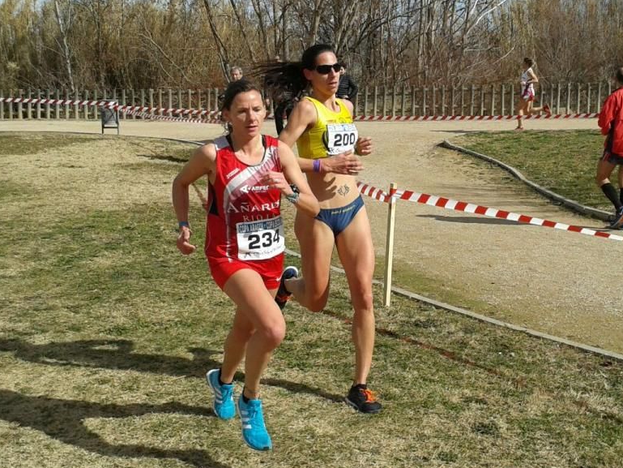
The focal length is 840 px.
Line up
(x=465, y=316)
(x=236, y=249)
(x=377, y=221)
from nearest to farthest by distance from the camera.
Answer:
(x=236, y=249), (x=465, y=316), (x=377, y=221)

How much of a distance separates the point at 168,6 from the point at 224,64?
16910 millimetres

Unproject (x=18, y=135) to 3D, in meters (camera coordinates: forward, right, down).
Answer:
(20.66, -7.02, -2.35)

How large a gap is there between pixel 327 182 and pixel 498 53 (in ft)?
121

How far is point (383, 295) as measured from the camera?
7511mm

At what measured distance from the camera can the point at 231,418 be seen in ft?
16.0

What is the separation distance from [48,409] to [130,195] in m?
8.25

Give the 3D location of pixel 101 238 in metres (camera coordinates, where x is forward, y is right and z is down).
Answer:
(10.12, -2.47, 0.05)

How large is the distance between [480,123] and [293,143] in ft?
69.8

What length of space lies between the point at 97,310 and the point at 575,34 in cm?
3698

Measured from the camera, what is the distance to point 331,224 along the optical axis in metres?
4.94

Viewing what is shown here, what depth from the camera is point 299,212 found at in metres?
4.83

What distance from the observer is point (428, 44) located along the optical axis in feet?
111

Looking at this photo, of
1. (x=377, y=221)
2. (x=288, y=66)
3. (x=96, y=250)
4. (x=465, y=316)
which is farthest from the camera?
(x=377, y=221)

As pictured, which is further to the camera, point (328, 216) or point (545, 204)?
point (545, 204)

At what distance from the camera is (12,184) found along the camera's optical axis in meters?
14.1

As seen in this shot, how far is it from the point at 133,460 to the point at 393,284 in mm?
4146

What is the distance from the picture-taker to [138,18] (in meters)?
37.6

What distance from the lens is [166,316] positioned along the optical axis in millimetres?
6943

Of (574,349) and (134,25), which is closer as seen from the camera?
(574,349)

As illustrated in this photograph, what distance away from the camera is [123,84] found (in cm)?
3829

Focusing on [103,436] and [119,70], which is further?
[119,70]

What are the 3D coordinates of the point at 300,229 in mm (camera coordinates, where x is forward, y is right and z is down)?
(4995, -66, -29)
